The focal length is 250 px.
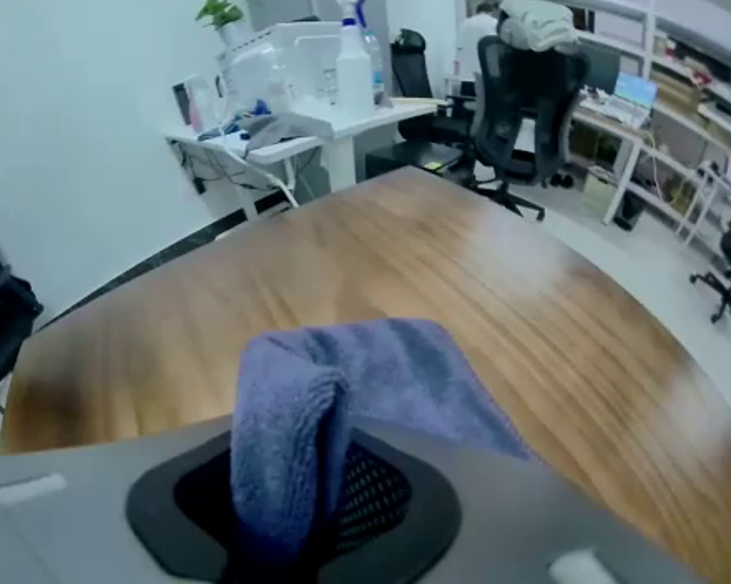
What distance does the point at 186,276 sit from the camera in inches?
8.13

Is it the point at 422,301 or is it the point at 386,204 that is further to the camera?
the point at 386,204

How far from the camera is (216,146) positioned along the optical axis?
0.50 metres

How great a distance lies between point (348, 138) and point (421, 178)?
1.365 ft

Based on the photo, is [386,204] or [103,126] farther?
[103,126]

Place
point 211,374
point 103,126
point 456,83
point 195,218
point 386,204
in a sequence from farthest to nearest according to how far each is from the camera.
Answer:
point 456,83, point 195,218, point 103,126, point 386,204, point 211,374

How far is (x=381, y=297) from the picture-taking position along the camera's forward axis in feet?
0.64

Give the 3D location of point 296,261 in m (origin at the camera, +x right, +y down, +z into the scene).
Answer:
(-0.063, -0.029, 0.222)

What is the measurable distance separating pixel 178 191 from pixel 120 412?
1.51 m

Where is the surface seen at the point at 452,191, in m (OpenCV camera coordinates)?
(0.115, -0.126, 0.311)

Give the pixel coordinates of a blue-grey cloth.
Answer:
[324,379]

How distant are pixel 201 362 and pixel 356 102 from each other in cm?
62.6

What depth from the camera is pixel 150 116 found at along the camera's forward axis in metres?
0.80

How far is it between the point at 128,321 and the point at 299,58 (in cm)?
71.8

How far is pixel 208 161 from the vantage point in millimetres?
1136

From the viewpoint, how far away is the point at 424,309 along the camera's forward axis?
0.19 metres

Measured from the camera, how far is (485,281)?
209mm

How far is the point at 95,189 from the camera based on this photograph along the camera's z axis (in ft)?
2.48
